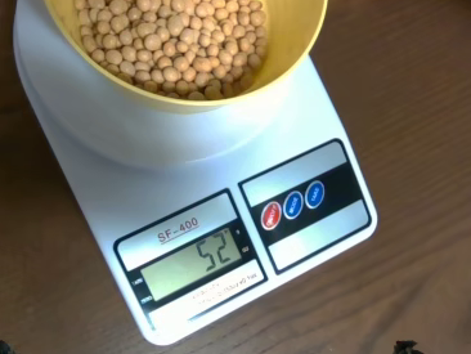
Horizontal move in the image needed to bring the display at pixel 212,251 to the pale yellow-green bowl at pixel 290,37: right.
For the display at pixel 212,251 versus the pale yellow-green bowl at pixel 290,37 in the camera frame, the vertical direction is down.
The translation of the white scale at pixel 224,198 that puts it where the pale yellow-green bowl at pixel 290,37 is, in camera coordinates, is 3.0 cm right, 7.3 cm up and 3.1 cm back.
